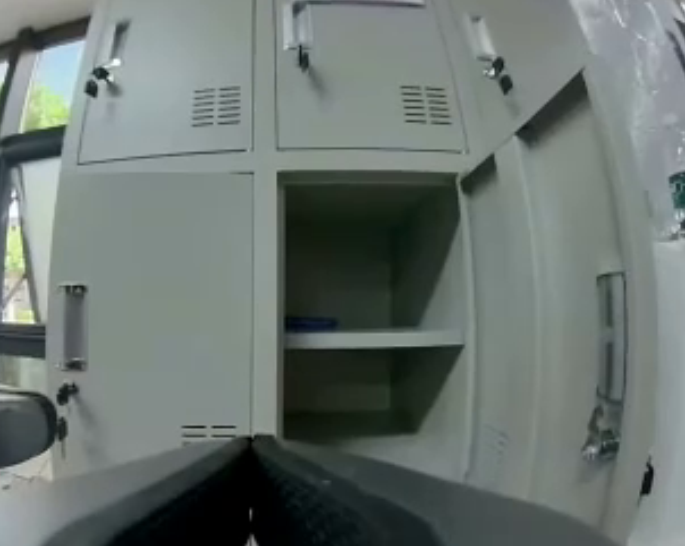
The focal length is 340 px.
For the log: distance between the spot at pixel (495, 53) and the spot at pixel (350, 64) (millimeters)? Approximately 244 mm.
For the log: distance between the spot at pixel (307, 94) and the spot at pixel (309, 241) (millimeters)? Approximately 418 mm.
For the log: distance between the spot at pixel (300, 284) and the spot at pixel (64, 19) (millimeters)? Approximately 1733 mm.
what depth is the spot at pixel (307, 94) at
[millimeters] Approximately 436 mm.
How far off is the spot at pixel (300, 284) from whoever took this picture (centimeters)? Approximately 80.6 cm.
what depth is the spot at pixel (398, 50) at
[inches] Approximately 18.3 in.
